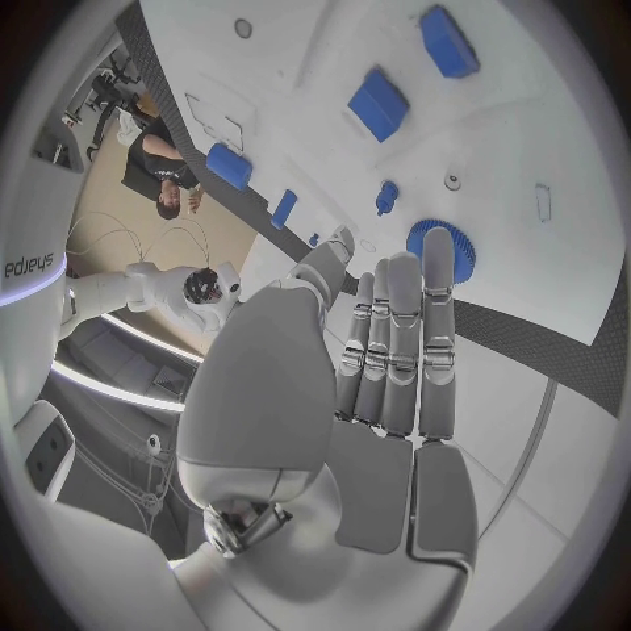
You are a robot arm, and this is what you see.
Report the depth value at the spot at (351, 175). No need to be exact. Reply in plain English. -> From the look of it, the spot at (351, 175) is 13 centimetres from the camera.
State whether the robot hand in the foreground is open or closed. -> Open
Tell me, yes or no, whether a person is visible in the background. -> Yes
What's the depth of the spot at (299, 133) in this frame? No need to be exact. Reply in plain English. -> The spot at (299, 133) lies at roughly 11 centimetres from the camera.
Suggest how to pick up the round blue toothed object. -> Grip it by its outer edges
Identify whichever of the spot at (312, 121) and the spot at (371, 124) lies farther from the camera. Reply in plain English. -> Comparing the spot at (312, 121) with the spot at (371, 124), the object at greater depth is the spot at (312, 121).
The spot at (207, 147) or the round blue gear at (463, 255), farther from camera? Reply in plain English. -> In terms of distance to the camera, between the spot at (207, 147) and the round blue gear at (463, 255) the larger belongs to the spot at (207, 147).
